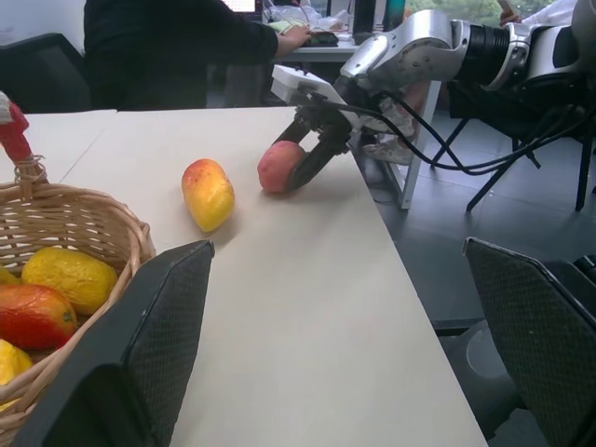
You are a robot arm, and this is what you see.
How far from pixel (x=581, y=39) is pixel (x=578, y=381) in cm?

34.8 centimetres.

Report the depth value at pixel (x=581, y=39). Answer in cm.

29.8 centimetres.

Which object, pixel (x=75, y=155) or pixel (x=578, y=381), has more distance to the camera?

Pixel (x=75, y=155).

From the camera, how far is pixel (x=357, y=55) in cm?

39.9 centimetres.

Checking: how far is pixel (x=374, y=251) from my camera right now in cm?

38.3 centimetres.

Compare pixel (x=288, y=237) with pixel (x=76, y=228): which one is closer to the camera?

Pixel (x=76, y=228).

